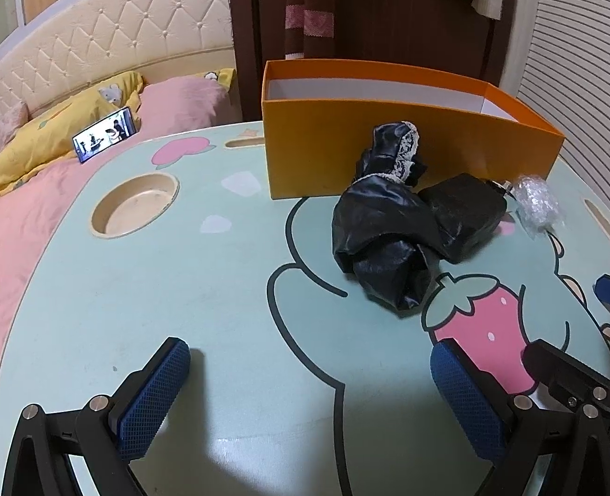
From the viewpoint of this photo, point [436, 439] is 8.4 cm away.
From the viewpoint of this photo, point [78, 236] is 16.7 cm away.
From the viewpoint of this photo, point [73, 339] is 11.1 cm away.
From the viewpoint of this photo, point [421, 492] is 6.9 cm away.
From the viewpoint of this photo, point [160, 265] is 14.6 cm away.
From the viewpoint of this photo, point [191, 420] is 9.1 cm away.
